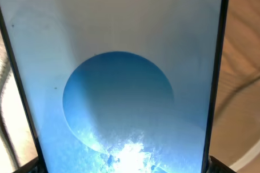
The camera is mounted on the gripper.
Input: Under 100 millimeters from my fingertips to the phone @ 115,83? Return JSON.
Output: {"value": true}
